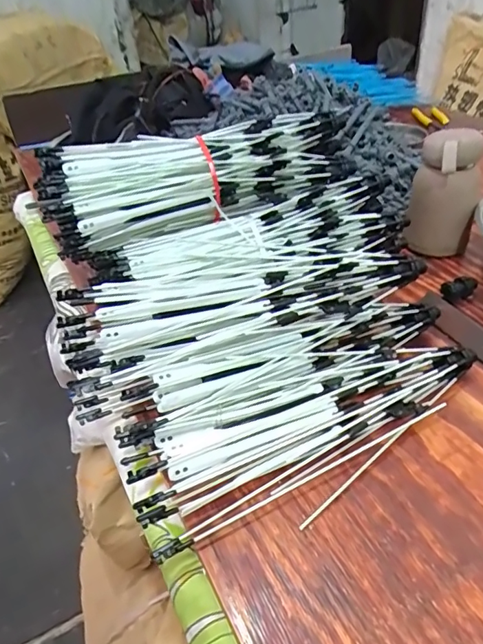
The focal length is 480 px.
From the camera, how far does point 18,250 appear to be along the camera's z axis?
7.112 feet

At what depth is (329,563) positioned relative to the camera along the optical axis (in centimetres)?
33.1

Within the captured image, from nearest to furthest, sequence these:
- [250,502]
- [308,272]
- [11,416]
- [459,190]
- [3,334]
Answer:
[250,502]
[308,272]
[459,190]
[11,416]
[3,334]

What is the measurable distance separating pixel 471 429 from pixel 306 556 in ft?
0.60

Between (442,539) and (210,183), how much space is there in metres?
0.38

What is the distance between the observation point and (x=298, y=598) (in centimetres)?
31.6

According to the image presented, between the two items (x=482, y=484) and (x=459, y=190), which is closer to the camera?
(x=482, y=484)

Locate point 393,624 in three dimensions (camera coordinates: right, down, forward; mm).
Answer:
(94, 187, 298)

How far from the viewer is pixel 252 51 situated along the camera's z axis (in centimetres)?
113.0

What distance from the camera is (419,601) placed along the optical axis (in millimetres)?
308

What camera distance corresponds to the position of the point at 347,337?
461 mm

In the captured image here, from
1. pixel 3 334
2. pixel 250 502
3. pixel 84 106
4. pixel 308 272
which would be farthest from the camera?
pixel 3 334

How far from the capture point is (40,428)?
4.909ft

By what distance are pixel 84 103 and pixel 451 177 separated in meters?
0.81

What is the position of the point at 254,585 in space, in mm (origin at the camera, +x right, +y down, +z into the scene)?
(9, 177, 325)

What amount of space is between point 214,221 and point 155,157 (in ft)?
0.30

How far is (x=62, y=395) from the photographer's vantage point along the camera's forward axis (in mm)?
1600

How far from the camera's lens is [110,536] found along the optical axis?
0.71 meters

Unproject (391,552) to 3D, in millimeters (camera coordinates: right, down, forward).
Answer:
(103, 159, 333)

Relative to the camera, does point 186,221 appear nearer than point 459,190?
Yes

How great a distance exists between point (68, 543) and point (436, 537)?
103.6 centimetres

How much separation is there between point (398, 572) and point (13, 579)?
1.10m

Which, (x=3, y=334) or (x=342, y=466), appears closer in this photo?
(x=342, y=466)
